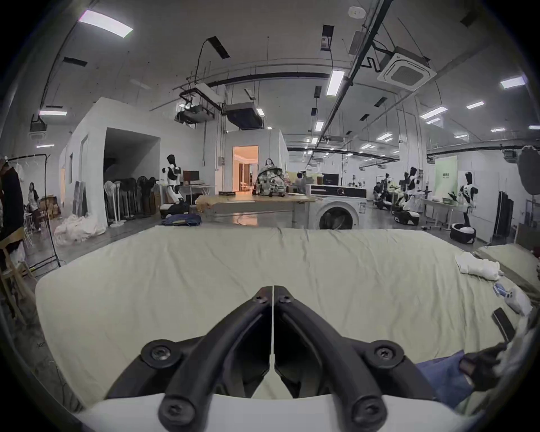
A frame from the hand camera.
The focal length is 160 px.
**Can you tell how far the surface at (312, 191) is from the camera?**
1.5 metres

**I want to know how far the surface at (312, 191) is from the surface at (156, 167).**
4.8 metres

**Which object lies further away from the lens, the surface at (156, 167) or the surface at (190, 298)?**
The surface at (156, 167)

**For the log: distance between the surface at (165, 98) and the surface at (364, 245)?**
6.5 metres

